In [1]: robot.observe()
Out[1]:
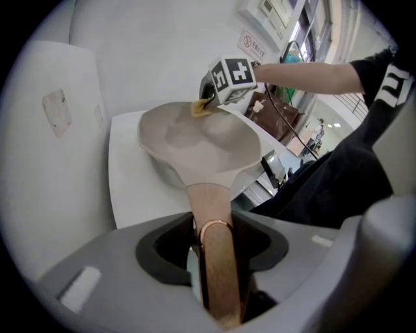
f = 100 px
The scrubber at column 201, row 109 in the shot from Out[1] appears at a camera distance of 12 in.
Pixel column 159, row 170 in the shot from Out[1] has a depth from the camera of 7 in.
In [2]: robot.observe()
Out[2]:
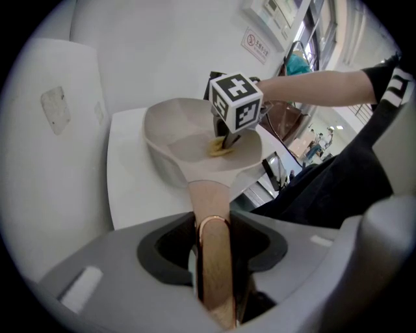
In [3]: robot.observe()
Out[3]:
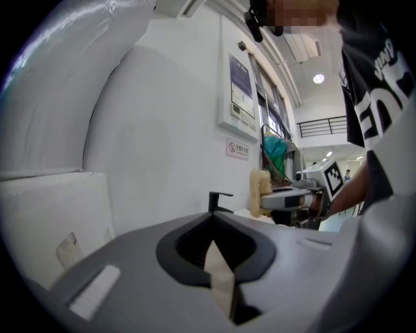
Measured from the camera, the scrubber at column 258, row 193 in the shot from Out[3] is 6 in away.
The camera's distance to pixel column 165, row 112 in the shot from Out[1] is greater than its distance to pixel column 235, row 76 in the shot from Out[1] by 5 in.
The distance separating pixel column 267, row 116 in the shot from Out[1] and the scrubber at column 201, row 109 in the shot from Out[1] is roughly 21 in.
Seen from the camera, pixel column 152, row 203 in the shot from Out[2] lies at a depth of 6 in.
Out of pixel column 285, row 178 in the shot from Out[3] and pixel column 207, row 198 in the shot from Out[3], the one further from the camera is pixel column 285, row 178 in the shot from Out[3].
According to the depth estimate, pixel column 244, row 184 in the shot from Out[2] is 9 in from the camera.
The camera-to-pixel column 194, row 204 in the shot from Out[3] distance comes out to 18 in.
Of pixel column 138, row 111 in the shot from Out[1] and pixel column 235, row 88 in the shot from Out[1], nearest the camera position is pixel column 235, row 88 in the shot from Out[1].
